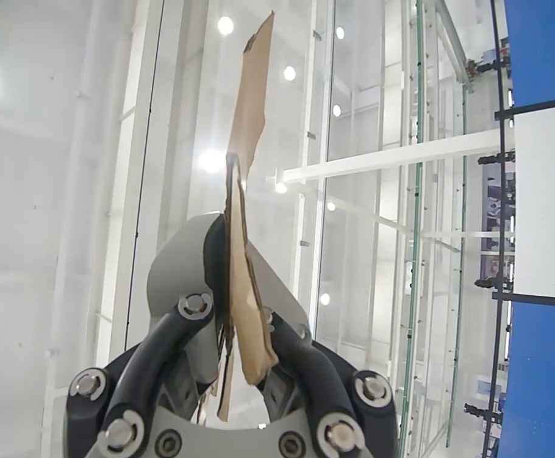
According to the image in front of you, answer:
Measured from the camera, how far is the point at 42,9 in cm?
317.5

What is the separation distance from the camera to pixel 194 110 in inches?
178.58

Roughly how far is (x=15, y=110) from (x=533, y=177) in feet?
16.564

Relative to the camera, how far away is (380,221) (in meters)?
6.142

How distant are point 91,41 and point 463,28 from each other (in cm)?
794.1

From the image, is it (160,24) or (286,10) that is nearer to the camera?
(160,24)

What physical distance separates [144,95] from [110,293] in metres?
2.698

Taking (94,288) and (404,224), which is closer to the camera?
(94,288)

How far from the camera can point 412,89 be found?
6.219 meters

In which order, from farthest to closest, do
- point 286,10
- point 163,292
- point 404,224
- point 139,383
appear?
point 404,224 → point 286,10 → point 163,292 → point 139,383

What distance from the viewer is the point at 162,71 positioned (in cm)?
417.2

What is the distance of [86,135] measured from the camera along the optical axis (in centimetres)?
358.0

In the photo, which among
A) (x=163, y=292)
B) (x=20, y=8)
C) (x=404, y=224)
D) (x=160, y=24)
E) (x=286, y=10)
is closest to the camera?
(x=163, y=292)

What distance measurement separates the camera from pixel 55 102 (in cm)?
329.9

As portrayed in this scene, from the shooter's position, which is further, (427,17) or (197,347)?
(427,17)

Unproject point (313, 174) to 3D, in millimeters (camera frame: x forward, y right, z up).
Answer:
(3678, 424, 661)

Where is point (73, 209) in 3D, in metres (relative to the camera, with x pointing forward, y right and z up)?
(3.342, -2.585, 0.262)

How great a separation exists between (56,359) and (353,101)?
6.679m

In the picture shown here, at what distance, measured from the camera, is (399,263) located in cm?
621.8

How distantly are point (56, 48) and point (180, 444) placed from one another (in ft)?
16.129

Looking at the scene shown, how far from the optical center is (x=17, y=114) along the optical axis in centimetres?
295.4

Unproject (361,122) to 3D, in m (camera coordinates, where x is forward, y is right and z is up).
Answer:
(6.257, 1.668, 2.130)

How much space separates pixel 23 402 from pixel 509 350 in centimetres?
459.8
